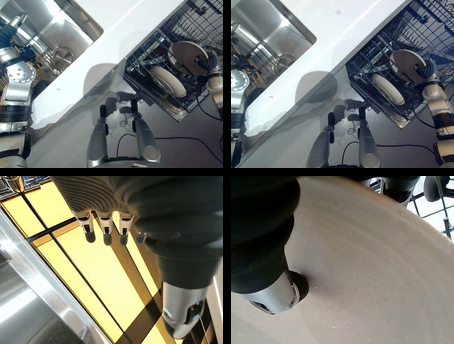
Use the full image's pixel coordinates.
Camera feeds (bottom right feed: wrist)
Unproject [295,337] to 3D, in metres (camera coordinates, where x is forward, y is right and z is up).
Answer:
(0.160, -0.038, -0.062)

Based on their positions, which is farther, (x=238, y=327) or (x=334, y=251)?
(x=238, y=327)

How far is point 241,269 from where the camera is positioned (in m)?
0.066

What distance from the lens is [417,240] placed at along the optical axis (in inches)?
3.17

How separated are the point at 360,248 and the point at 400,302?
38 mm

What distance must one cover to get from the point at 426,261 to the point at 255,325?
13.7 cm

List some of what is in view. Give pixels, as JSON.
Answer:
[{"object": "plate", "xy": [386, 327]}]

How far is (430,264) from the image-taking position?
0.086 meters

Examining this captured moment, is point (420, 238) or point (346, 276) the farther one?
point (346, 276)

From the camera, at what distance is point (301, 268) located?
0.398 ft

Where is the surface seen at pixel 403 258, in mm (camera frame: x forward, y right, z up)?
(90, 25, 0)

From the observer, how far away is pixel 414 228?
0.077m

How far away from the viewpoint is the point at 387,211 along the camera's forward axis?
0.076m

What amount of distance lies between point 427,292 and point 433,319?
19 mm

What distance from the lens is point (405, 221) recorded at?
0.077 meters

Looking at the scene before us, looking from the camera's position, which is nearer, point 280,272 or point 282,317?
point 280,272

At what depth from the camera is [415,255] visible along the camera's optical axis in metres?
0.086

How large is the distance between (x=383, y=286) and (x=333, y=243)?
3.3 cm
